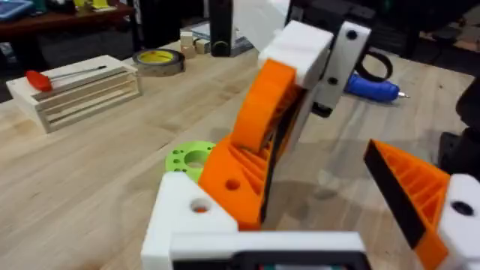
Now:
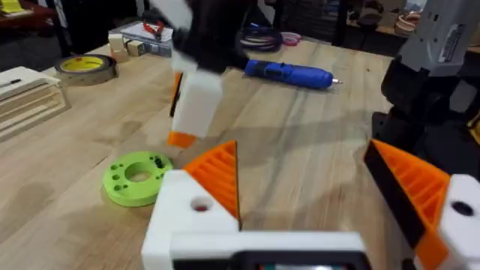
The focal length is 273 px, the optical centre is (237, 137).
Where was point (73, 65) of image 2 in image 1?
[147, 57]
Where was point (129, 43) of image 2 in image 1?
[197, 41]
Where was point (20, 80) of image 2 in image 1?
[106, 66]
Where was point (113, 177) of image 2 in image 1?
[174, 161]
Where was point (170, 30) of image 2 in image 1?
[236, 31]
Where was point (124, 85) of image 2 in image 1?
[189, 79]
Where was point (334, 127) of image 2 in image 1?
[395, 142]
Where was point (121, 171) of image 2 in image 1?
[181, 156]
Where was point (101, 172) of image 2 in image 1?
[164, 155]
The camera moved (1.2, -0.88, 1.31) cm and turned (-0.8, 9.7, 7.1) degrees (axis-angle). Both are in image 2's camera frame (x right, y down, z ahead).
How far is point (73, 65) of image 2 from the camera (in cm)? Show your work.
Match in image 1: (147, 57)
Lens distortion: small
With the camera's turn undone = (147, 57) rotated by (0.8, -9.7, -7.1) degrees = (81, 62)
Disparity in x = 81 - 73 = 8 px, too small to triangulate
Estimated depth ≈ 59.1 cm
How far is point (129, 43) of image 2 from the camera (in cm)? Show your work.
Match in image 1: (197, 41)
Lens distortion: small
With the camera's turn undone = (197, 41) rotated by (0.8, -9.7, -7.1) degrees = (135, 41)
Disparity in x = 135 - 129 = 6 px, too small to triangulate
Estimated depth ≈ 68.7 cm
